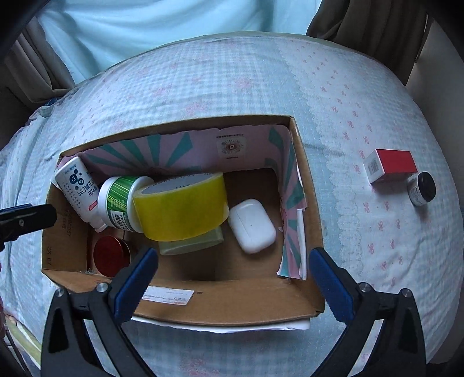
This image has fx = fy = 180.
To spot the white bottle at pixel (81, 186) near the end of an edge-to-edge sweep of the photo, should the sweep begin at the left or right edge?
right
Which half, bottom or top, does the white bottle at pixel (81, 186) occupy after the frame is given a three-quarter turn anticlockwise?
top
